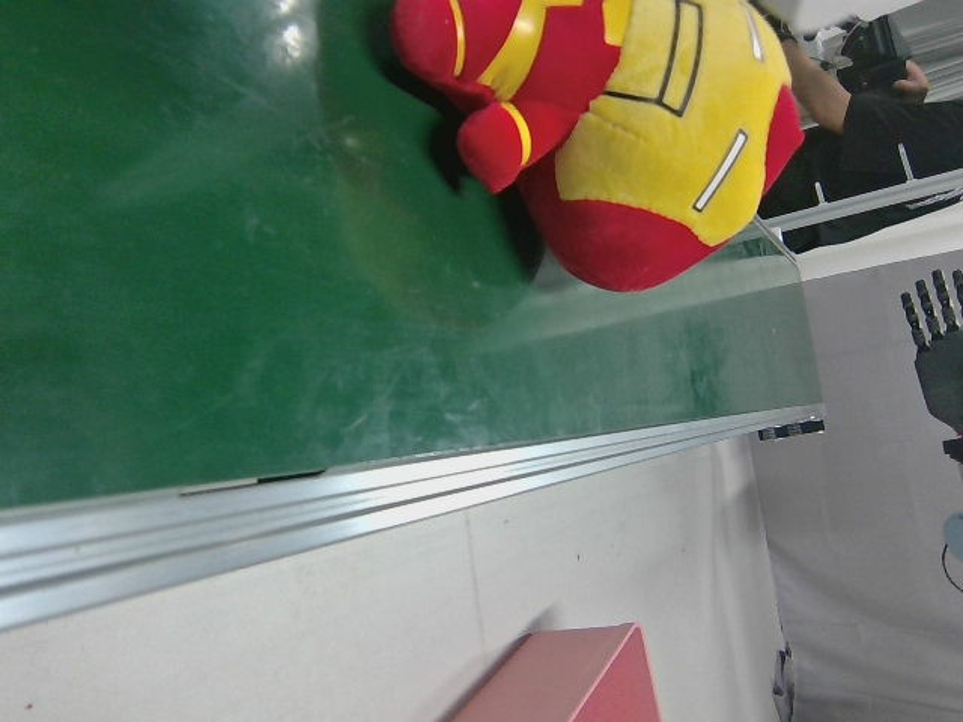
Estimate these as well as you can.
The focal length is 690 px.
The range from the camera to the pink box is 53.5 cm.
